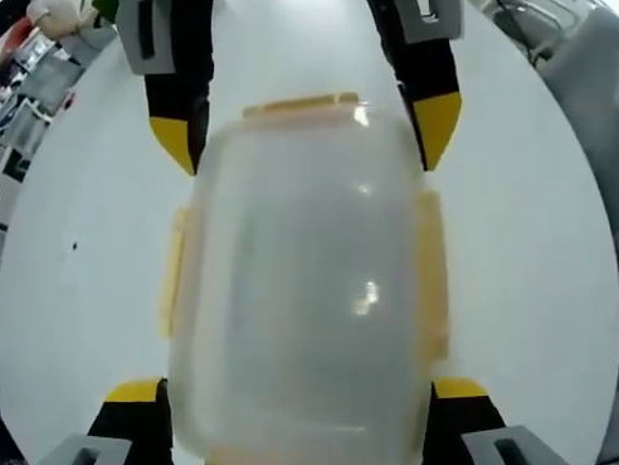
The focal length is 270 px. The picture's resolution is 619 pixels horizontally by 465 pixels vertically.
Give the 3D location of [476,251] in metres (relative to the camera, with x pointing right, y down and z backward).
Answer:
(0.111, 0.010, -0.152)

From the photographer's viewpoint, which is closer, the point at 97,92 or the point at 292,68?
the point at 292,68

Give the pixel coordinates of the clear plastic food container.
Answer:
[302, 300]

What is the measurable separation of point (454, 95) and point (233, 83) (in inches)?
10.05

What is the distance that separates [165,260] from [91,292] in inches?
4.71

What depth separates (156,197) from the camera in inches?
8.89

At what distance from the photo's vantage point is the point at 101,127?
1.079ft

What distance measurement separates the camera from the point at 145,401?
0.213 feet

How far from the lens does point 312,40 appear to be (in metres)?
0.267

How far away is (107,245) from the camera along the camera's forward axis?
22.4cm

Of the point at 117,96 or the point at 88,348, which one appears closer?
the point at 88,348

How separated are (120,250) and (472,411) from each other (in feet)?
0.954

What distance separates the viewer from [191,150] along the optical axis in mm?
121

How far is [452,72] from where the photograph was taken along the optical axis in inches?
3.06

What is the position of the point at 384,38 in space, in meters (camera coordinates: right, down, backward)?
(0.028, -0.072, -0.077)

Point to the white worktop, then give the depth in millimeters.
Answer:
[74,304], 211 millimeters

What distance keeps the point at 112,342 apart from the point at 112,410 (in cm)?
18.0

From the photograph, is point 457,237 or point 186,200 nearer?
point 457,237

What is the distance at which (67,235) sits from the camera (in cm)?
25.6

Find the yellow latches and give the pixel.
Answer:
(172, 269)
